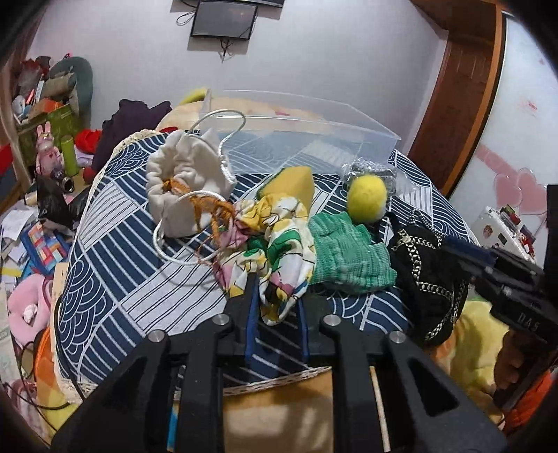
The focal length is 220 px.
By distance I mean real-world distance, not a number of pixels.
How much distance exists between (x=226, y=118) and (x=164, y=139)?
0.575ft

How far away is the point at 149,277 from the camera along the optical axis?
0.136 metres

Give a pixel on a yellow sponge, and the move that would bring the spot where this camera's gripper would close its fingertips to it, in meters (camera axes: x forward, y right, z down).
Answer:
(296, 183), offset (0.043, 0.015, -0.070)

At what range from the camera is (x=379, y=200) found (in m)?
0.183

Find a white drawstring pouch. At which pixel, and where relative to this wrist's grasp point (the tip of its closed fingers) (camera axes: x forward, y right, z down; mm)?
(185, 181), offset (20, -72, -68)

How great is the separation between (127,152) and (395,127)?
2368 millimetres

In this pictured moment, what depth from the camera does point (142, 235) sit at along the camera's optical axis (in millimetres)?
161

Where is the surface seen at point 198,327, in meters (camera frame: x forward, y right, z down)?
(0.072, -0.031, 0.039)

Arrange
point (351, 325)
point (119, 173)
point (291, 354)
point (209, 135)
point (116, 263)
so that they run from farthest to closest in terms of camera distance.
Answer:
point (119, 173)
point (209, 135)
point (116, 263)
point (291, 354)
point (351, 325)

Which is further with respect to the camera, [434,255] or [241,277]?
[434,255]

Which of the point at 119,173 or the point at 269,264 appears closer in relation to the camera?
the point at 269,264

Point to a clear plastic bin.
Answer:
[314, 136]

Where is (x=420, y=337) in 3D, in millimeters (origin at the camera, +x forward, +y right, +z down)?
(123, 110, 87)

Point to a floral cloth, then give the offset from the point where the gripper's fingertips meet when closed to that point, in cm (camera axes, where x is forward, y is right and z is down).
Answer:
(279, 244), offset (-1.8, 0.0, -2.5)

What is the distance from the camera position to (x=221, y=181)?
0.177m

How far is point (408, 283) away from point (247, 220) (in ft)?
0.436

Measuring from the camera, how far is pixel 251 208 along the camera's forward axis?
13.9 centimetres

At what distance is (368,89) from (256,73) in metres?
1.006

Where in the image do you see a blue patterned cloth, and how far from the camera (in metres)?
[133,279], 0.131 metres

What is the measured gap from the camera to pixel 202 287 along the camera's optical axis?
140 millimetres

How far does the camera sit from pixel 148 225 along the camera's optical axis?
169 mm

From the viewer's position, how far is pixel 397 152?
35.7cm

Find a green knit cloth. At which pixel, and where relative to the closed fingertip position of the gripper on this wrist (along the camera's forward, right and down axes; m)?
(345, 254), offset (0.020, 0.049, -0.014)
